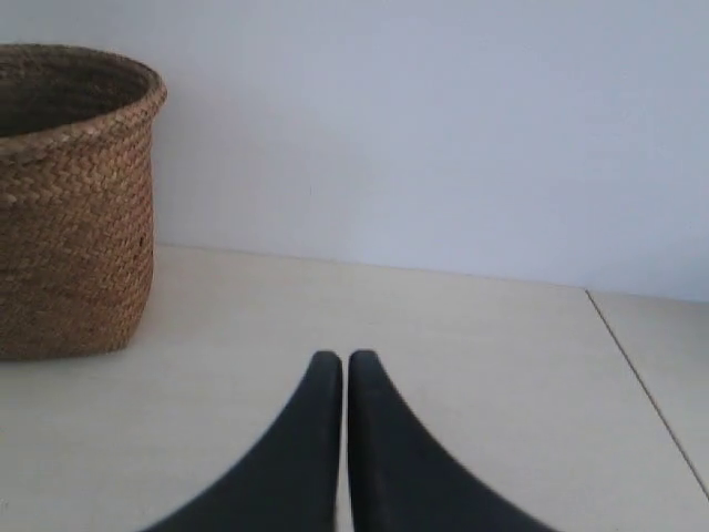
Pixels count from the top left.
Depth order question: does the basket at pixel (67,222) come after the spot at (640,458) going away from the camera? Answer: no
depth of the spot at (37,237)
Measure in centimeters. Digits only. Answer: 42.6
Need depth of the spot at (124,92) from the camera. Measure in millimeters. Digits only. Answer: 540
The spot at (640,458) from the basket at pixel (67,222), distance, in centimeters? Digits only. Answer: 53.3
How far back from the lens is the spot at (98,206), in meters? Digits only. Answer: 0.446
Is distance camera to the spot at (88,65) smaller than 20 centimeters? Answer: no
